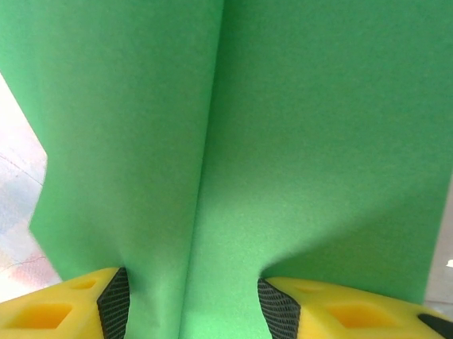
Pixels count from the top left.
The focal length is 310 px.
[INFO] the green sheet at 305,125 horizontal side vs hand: Right
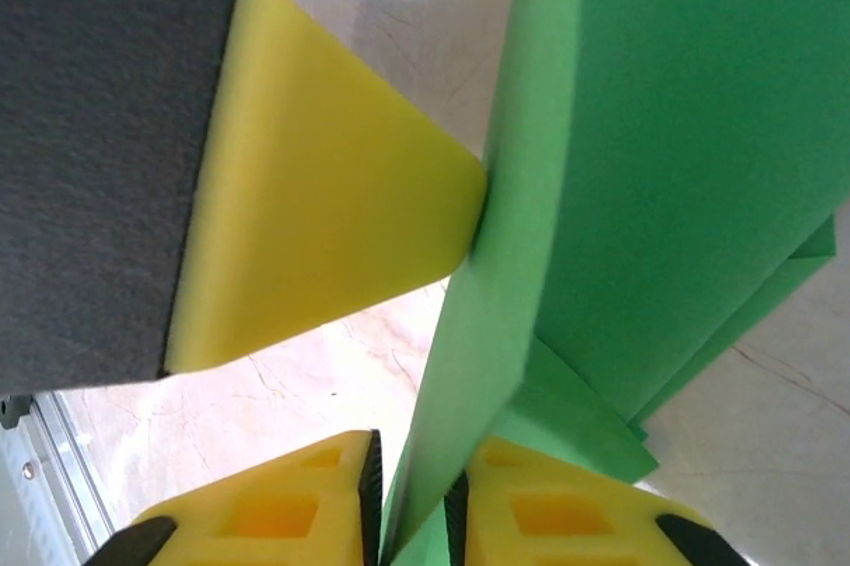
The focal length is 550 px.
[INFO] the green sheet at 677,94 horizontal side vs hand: Right
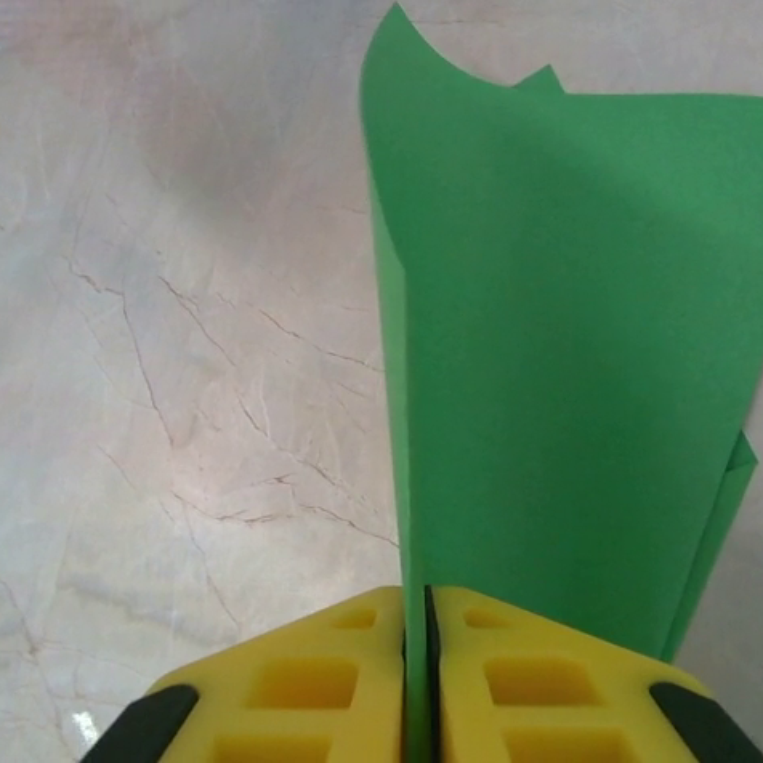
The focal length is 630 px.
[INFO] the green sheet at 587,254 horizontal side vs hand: Right
